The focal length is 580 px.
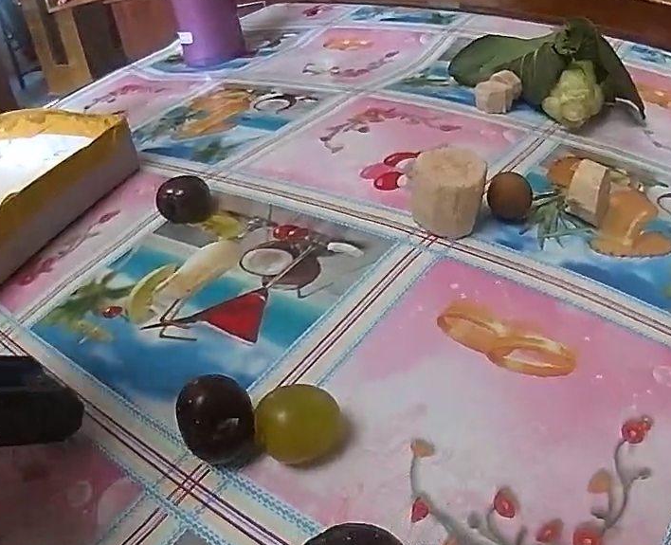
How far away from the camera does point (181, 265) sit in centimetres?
26.6

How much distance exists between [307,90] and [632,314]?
308 mm

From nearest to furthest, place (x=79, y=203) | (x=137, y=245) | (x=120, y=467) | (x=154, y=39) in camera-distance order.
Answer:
(x=120, y=467) → (x=137, y=245) → (x=79, y=203) → (x=154, y=39)

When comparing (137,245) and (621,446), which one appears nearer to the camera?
(621,446)

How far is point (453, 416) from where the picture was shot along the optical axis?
0.179 meters

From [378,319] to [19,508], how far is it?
5.84 inches

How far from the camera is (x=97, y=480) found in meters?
0.174

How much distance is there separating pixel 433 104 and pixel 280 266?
0.199 m

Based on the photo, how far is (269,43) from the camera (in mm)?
579

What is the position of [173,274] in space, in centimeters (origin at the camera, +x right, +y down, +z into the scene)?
(-7.4, -0.1, 26.3)

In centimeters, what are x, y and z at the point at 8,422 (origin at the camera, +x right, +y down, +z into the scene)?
(-9.8, 3.9, 15.0)

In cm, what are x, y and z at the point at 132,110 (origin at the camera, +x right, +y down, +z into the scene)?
(-17.2, -14.8, 47.4)

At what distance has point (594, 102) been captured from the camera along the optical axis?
0.331m

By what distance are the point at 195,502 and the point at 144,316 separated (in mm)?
100

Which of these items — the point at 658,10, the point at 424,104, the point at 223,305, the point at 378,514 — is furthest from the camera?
the point at 658,10

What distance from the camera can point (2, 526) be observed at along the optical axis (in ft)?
0.531

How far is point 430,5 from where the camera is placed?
1.265m

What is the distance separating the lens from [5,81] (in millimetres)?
3348

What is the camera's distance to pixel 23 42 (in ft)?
12.602

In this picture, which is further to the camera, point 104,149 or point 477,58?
point 477,58

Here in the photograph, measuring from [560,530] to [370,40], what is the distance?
18.97 inches

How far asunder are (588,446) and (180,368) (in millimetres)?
147
